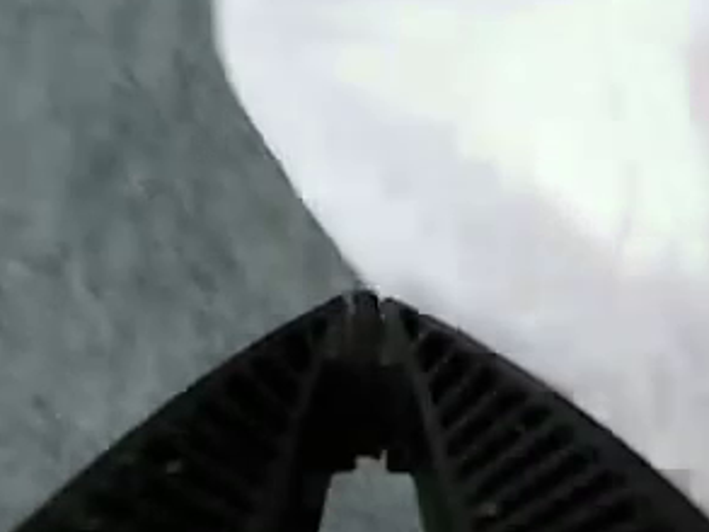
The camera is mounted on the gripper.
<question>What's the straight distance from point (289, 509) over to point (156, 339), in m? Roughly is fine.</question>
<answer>0.11</answer>
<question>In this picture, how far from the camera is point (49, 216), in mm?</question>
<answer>215</answer>
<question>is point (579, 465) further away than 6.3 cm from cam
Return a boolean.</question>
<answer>true</answer>
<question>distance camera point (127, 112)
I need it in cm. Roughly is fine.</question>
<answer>21</answer>
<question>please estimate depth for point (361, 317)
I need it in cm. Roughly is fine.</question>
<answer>13</answer>
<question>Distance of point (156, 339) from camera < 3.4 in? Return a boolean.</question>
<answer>false</answer>
